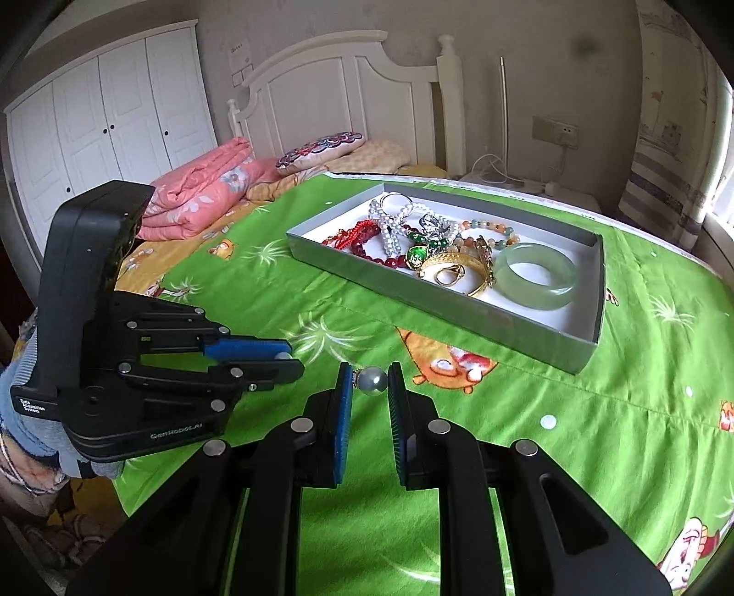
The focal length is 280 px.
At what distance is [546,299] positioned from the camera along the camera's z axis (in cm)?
18.3

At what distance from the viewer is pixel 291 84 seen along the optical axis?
1.10 metres

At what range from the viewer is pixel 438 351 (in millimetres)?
181

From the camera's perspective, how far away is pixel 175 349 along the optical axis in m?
0.15

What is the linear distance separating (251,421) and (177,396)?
0.06 metres

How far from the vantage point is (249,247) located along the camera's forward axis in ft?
1.12

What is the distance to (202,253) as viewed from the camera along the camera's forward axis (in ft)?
1.16

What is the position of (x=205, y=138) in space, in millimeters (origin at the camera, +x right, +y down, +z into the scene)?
(-1310, -1320, 1705)

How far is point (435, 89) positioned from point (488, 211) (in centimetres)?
87.6

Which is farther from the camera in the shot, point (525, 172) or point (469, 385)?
point (525, 172)

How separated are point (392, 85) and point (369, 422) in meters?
1.19

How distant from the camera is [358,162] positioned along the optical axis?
35.89 inches

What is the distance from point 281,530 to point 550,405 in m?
0.16

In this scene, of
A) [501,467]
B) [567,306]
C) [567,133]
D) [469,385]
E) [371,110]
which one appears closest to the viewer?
[501,467]

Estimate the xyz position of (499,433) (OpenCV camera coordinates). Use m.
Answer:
(0.071, 0.071, 0.130)

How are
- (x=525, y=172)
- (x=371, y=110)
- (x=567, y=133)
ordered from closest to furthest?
(x=567, y=133)
(x=525, y=172)
(x=371, y=110)

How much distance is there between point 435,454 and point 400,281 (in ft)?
0.48

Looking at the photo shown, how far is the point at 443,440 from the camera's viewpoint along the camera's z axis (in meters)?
0.07

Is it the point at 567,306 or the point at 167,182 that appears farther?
the point at 167,182

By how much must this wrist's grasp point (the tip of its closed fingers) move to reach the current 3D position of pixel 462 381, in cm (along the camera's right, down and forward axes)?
(5.5, 1.1, 3.1)

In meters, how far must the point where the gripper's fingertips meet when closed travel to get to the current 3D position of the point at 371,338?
0.07

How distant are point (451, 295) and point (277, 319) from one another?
13.9 cm

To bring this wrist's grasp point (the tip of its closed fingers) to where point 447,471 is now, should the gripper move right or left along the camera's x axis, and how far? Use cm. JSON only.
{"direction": "right", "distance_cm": 1.9}

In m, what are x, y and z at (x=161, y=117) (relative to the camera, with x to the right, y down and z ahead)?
(-1.549, -1.387, 1.320)

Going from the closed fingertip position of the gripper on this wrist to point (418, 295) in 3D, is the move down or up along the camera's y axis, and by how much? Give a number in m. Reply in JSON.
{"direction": "up", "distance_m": 0.042}

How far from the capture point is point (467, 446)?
2.67 inches

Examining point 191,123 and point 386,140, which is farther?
point 191,123
